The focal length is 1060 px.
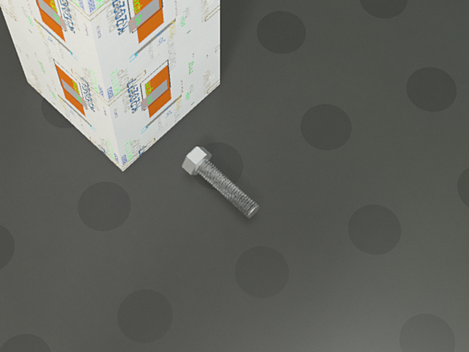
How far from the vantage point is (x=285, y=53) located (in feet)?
1.75

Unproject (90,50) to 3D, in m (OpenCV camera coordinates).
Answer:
(-0.055, -0.048, 0.406)

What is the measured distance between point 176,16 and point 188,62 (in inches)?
1.81

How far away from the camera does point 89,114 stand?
478 millimetres

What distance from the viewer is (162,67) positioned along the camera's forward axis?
18.01 inches

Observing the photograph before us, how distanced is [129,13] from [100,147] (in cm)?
12.1

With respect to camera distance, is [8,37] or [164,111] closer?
[164,111]

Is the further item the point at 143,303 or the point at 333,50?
the point at 333,50

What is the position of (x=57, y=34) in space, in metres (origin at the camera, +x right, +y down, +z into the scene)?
(-0.071, -0.057, 0.425)

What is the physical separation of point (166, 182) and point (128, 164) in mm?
20

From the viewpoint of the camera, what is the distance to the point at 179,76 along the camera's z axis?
1.575 ft

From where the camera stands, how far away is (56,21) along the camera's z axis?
41.3 centimetres

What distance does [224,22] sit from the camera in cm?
54.1

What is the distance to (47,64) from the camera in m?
0.47

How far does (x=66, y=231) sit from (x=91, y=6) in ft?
0.50

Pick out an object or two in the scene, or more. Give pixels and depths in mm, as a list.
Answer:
- bolt (218,180): 496 mm

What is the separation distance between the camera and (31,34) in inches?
17.87

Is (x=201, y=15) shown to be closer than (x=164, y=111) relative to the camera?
Yes
